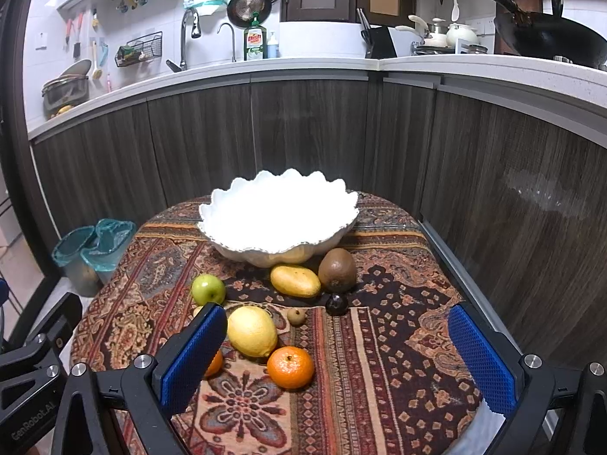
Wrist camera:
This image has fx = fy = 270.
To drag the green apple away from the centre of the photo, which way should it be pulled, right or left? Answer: left
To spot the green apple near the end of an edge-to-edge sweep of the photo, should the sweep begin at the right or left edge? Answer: right
